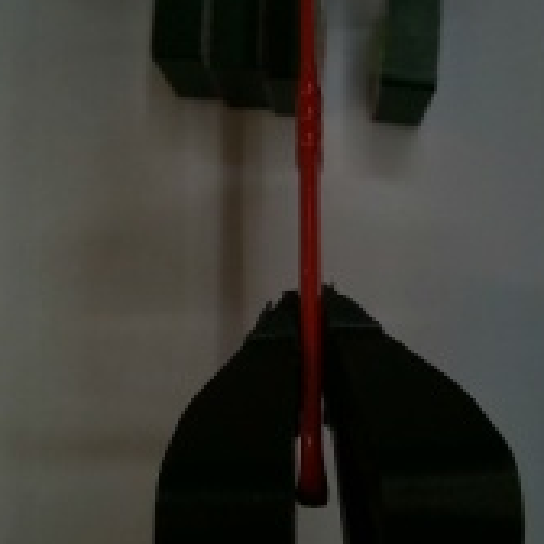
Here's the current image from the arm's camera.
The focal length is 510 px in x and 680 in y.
Estimate the camera's range to the white board at <92, 344>. Roughly is fine.
around 24 cm
What's the distance between the white board at <92, 344> and pixel <480, 1>? Roughly is fine.
around 22 cm
Estimate the real-world distance between pixel <442, 95> and pixel <403, 95>. Roughly is fine.
around 3 cm
What is the distance between pixel <458, 21> and pixel <166, 37>, measured point to point? Roughly is fine.
around 13 cm
What distance separates pixel <166, 37> from the camera? Roughly is fine.
around 21 cm
